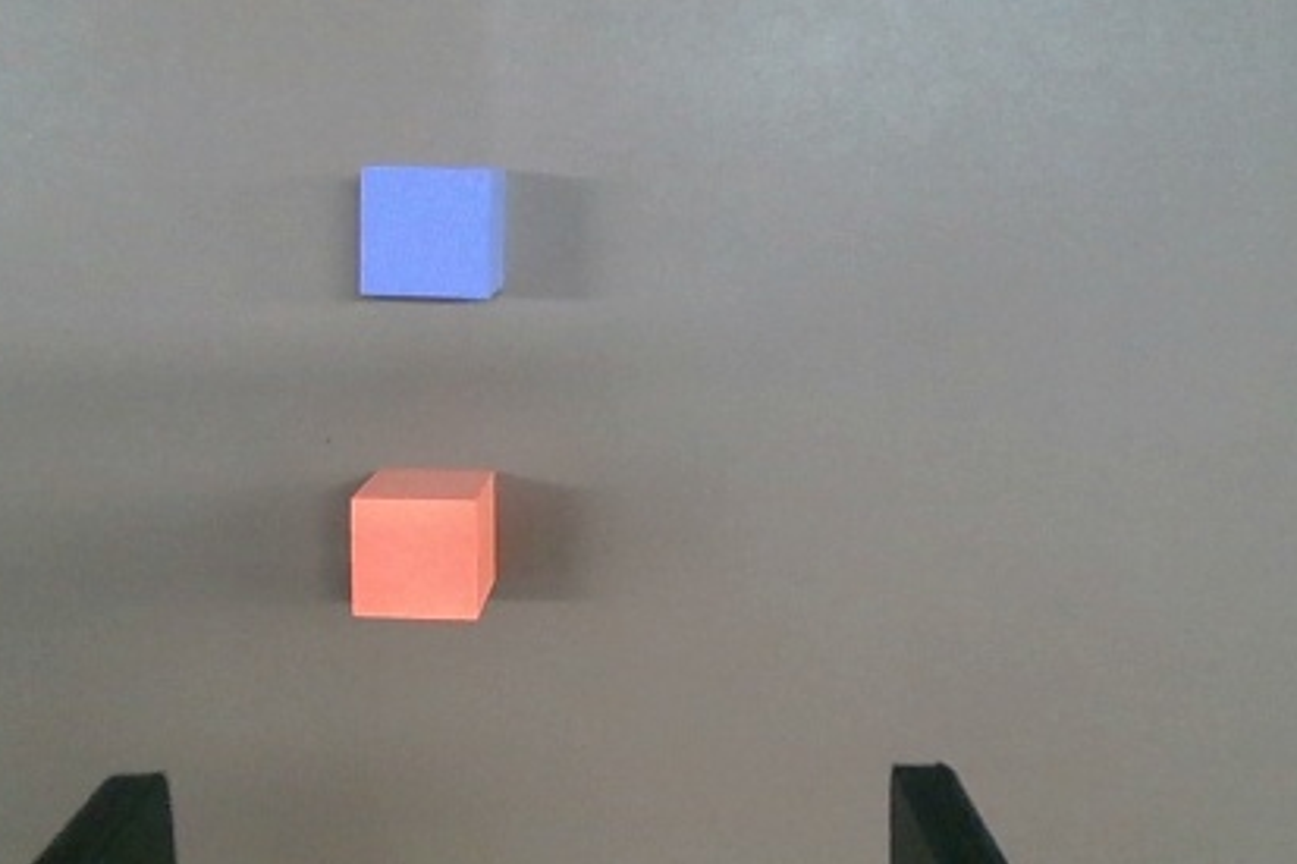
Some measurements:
### Suppose a fan blew on the blue block at 434,224 from the side that faces away from the centre of the picture. Which way would it get pushed, right or left?
right

### To spot the orange block at 422,523 near the end of an edge-to-edge sweep of the photo, should the sweep begin at the left or right edge?
right

